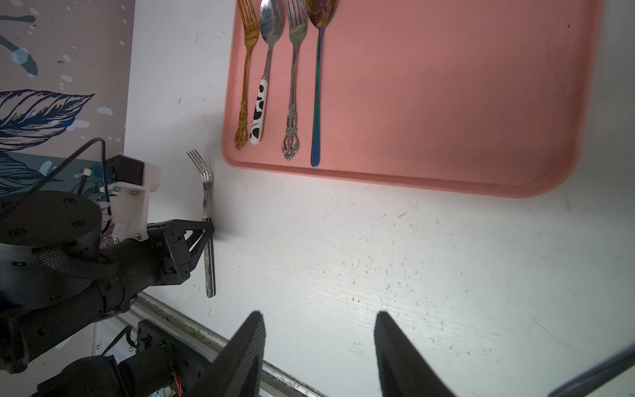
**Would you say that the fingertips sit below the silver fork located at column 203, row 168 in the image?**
Yes

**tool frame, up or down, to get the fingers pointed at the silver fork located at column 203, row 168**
Down

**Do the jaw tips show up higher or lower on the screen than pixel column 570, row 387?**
Higher

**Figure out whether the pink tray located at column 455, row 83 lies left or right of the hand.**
Right

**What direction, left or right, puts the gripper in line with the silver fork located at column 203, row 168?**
Left

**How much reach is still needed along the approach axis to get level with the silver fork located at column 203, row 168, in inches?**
11.2 in

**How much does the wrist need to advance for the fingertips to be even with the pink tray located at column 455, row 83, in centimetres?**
16.8 cm

